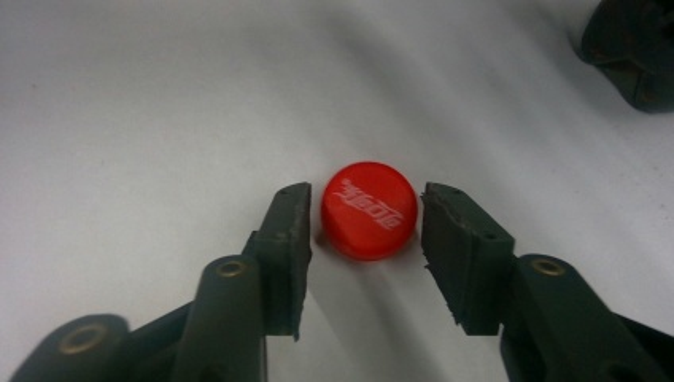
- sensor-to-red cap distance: 4 inches
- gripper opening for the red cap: 1 inch
